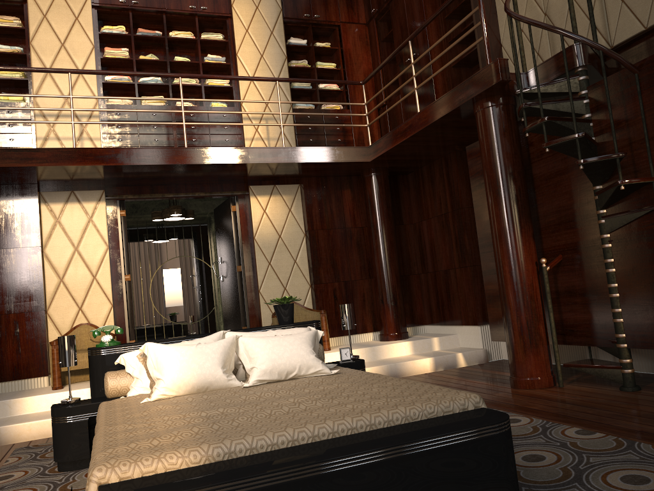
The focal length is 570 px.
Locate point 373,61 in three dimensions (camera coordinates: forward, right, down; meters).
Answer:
(7.05, 0.58, -2.29)

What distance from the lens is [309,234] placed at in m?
6.37

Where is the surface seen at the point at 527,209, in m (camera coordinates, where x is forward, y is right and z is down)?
(4.26, 1.51, -0.27)

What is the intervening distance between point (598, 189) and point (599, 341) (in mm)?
1055

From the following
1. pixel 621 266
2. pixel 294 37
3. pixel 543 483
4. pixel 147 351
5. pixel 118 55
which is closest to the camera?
pixel 543 483

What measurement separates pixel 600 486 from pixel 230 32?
596 cm

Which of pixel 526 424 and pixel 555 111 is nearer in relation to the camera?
pixel 526 424

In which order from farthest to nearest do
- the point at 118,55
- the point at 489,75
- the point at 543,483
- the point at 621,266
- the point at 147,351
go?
the point at 118,55 → the point at 489,75 → the point at 621,266 → the point at 147,351 → the point at 543,483

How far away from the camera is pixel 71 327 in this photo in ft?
18.0

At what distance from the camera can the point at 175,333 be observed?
7.67 metres

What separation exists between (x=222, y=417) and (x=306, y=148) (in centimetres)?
389

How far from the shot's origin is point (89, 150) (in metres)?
5.04

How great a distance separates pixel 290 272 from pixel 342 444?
14.7 feet

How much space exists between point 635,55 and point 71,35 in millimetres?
5241

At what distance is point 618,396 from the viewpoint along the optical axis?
3614mm

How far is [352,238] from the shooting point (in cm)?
655

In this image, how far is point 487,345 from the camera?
5.80 metres

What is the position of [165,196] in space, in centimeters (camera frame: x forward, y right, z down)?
(606, -173, -52)

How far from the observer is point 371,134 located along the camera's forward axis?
697 centimetres

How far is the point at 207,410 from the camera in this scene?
2410mm

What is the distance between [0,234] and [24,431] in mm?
2010

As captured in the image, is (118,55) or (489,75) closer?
(489,75)

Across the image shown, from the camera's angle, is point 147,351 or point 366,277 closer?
point 147,351
